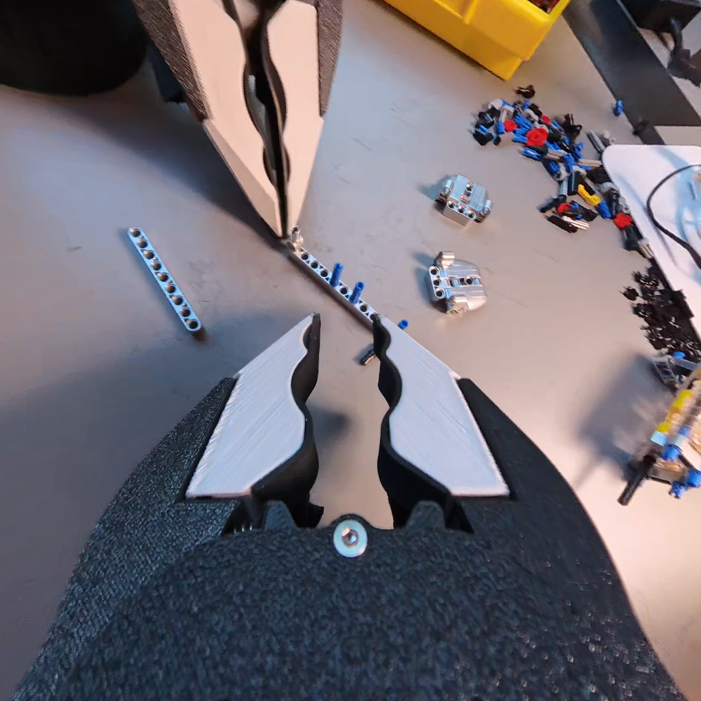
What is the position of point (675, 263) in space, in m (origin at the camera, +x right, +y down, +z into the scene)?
(0.271, -0.073, 0.245)

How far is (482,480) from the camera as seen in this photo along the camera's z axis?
66mm

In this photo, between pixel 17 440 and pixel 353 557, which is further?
pixel 17 440

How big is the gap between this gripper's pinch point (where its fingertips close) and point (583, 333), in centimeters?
17.8

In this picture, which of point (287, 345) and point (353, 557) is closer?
point (353, 557)

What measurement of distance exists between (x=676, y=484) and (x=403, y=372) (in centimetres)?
19.1

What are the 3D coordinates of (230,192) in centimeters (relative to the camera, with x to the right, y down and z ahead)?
(-7.9, -10.3, 19.2)

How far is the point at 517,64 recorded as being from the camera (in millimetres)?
270

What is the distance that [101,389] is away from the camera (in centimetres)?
14.5

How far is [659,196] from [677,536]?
0.926 ft

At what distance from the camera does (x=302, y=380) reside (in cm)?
9.9

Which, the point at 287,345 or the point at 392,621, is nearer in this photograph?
the point at 392,621

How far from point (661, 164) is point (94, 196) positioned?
475 mm

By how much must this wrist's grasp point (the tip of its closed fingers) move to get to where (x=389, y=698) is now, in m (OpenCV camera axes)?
(0.005, 0.058, -0.116)

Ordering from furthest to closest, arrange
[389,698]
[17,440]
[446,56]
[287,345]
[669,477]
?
[446,56], [669,477], [17,440], [287,345], [389,698]

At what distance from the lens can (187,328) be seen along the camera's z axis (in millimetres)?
154

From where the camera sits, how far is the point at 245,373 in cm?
9.8

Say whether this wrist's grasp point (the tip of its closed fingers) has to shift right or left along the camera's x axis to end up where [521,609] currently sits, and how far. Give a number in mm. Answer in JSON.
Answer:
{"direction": "right", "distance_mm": 26}

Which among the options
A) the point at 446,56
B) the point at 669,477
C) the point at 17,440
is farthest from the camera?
the point at 446,56

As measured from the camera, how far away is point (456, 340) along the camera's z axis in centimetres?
19.1

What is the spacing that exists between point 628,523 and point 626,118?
15.33 inches

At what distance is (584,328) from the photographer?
0.699 ft

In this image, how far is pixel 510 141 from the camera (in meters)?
0.26

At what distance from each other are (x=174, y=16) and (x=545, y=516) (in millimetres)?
208

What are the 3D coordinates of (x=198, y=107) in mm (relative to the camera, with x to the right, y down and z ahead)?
(-69, -110, 133)

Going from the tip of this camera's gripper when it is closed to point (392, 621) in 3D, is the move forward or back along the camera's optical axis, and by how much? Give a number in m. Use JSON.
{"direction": "back", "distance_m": 0.110}

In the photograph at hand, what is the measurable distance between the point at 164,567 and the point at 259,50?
20.6 cm
